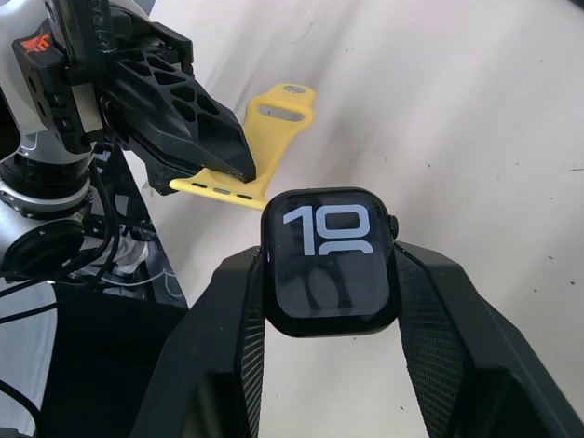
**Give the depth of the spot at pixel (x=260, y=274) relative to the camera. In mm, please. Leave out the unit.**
89

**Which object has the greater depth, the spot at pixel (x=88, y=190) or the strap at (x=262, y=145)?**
spot at pixel (x=88, y=190)

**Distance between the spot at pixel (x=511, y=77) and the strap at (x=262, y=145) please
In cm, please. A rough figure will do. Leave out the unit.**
11

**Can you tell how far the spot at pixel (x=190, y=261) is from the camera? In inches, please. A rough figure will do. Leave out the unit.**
12

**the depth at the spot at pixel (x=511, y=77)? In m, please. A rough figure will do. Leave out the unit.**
0.15

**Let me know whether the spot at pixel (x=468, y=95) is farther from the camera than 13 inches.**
no

